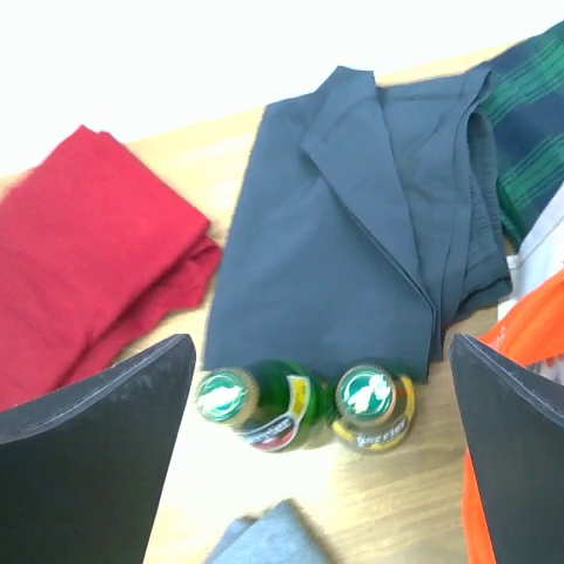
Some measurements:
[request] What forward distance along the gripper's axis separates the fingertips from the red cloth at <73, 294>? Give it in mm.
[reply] 189 millimetres
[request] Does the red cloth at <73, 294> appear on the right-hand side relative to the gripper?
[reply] no
